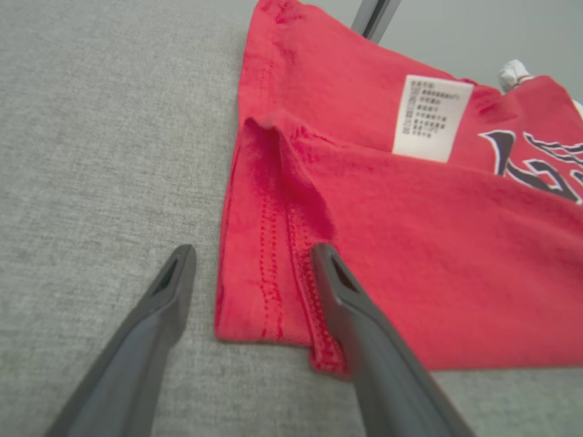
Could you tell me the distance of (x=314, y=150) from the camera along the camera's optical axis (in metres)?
0.124

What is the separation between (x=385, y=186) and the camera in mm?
127

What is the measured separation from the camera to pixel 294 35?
190 millimetres

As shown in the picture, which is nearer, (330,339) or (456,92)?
(330,339)

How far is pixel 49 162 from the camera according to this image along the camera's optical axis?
0.318ft

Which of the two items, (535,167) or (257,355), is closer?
(257,355)

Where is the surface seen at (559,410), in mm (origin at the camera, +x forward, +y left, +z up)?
(109, -99, -71)

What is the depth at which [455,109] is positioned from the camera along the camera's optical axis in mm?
126

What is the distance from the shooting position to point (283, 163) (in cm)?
11.7

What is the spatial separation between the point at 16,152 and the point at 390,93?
0.654 ft

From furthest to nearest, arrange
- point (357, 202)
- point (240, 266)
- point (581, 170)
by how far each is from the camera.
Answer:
1. point (581, 170)
2. point (357, 202)
3. point (240, 266)

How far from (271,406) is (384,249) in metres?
0.067

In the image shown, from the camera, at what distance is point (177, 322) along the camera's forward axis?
7.6cm

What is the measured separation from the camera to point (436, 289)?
11.1 centimetres

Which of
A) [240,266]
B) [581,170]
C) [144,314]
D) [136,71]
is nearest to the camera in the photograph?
[144,314]

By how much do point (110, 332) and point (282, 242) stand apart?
6.0 cm

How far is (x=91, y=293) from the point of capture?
7.8 cm

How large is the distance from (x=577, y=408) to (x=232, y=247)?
0.144 meters

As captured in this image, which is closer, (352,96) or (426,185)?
(426,185)

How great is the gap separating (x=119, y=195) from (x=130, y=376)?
2.53 inches

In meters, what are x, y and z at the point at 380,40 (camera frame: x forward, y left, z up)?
(0.611, -0.176, 0.352)

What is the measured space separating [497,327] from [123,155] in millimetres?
152

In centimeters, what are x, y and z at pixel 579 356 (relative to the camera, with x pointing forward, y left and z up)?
(11.7, -11.2, -5.4)
